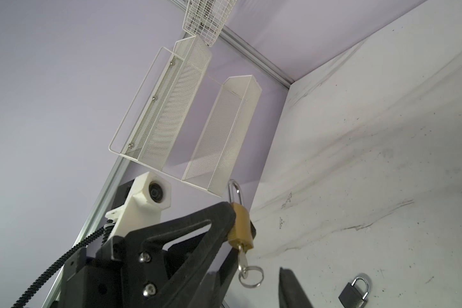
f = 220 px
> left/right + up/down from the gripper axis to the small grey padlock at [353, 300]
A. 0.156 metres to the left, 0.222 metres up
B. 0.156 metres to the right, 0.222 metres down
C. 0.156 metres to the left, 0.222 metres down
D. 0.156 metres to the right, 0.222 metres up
B.
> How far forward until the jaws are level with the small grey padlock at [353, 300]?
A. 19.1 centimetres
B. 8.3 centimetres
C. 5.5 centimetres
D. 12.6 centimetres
D.
